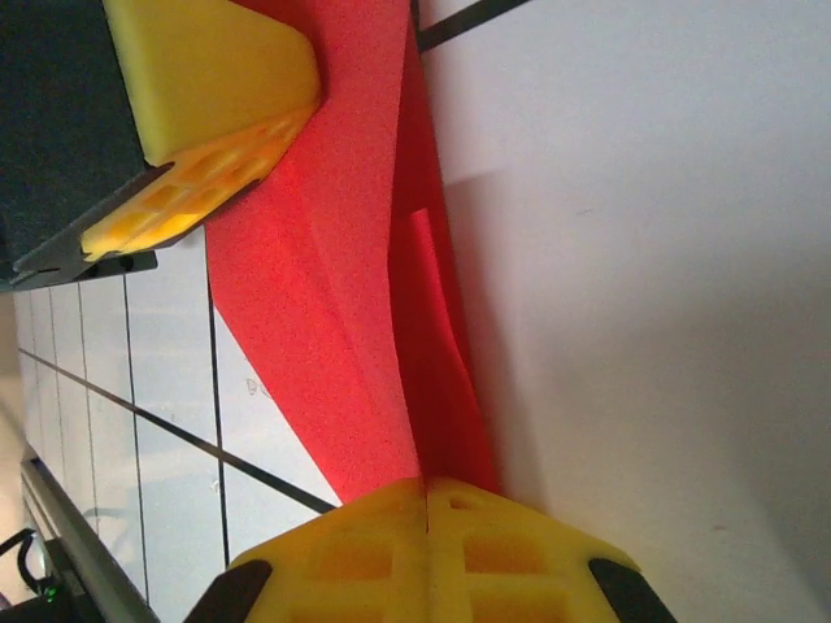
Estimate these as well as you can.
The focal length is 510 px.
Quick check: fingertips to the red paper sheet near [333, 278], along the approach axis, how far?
3.8 cm.
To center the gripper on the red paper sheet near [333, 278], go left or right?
Left.
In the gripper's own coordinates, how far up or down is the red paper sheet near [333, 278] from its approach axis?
2.9 cm up.
